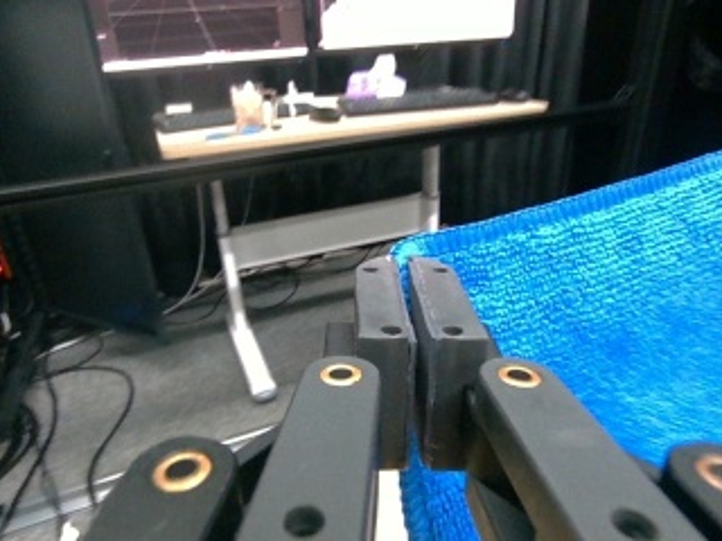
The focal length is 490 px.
distance from the surface at <580, 98> to the surface at <89, 59> (meters): 1.21
depth diff the surface at <197, 233> - the surface at <208, 422> (meters): 0.50
the surface at <353, 176> depth from viewpoint (meters): 2.01
the surface at <353, 176> to the surface at <197, 233> dist (meters): 0.66
the surface at <89, 59> depth value (meters): 1.11
point-to-point distance the surface at <104, 246>–the surface at <208, 422> (meters): 0.58
